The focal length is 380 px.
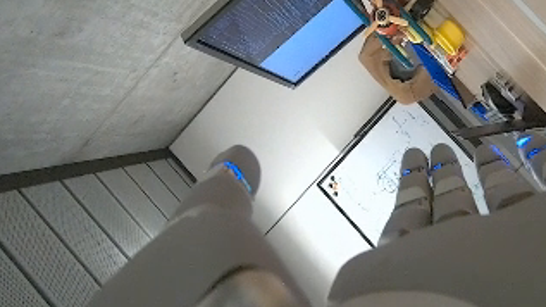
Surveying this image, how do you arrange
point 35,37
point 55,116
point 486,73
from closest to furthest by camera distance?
point 486,73
point 35,37
point 55,116

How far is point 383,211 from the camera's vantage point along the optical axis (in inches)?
84.43

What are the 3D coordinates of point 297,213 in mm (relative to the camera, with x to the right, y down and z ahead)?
(178, 348, 2533)

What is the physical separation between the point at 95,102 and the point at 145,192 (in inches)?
24.63

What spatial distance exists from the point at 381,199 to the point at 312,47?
1.19 m

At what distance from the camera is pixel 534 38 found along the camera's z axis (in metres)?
0.43

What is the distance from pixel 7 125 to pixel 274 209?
1.39 metres

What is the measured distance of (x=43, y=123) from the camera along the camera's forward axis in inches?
71.98

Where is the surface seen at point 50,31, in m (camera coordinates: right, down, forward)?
(-0.704, -0.379, 1.474)

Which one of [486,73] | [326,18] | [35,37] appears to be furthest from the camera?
[35,37]

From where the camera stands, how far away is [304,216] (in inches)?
99.06

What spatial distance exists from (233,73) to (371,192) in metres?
1.18

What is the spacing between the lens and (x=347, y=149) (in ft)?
7.21

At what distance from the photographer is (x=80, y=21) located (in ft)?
4.97

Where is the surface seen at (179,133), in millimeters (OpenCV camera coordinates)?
(-584, -134, 2826)

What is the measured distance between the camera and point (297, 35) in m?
1.09

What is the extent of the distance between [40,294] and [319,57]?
126.3 cm

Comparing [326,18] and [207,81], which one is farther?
[207,81]

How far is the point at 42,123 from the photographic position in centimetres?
181.4

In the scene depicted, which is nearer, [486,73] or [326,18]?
[486,73]

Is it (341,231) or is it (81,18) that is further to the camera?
(341,231)

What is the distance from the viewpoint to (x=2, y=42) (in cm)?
139.1

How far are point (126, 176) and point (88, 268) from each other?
2.085ft
